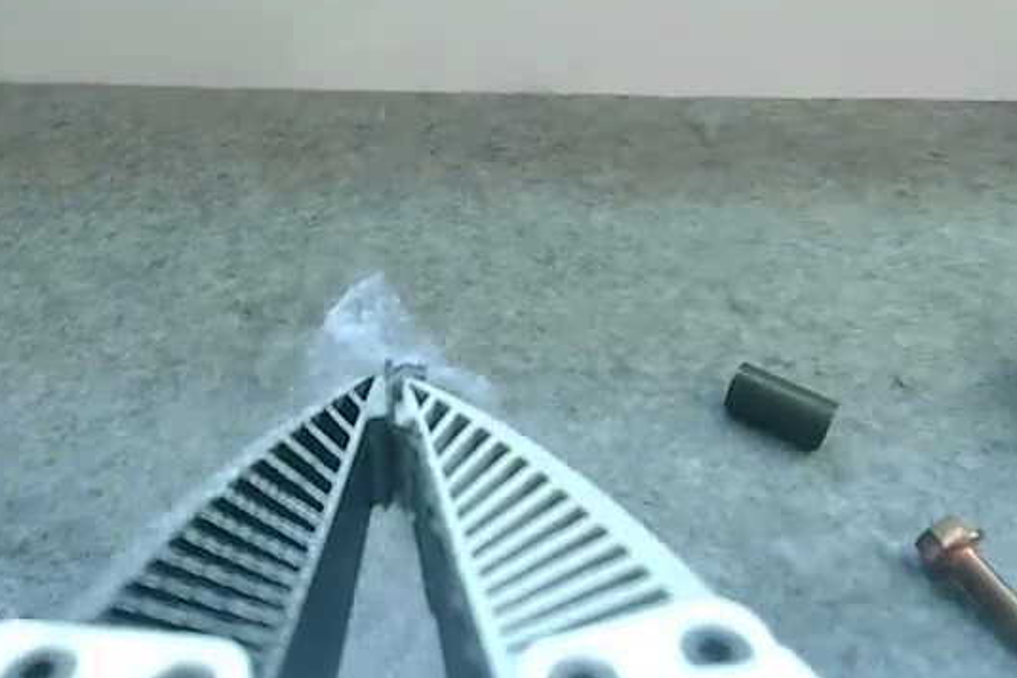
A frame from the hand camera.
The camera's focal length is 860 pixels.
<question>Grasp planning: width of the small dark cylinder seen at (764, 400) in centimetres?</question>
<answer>1.8 centimetres</answer>
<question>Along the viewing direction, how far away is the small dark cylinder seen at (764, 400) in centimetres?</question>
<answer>29.8 centimetres</answer>
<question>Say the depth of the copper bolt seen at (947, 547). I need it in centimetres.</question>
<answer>25.2 centimetres</answer>
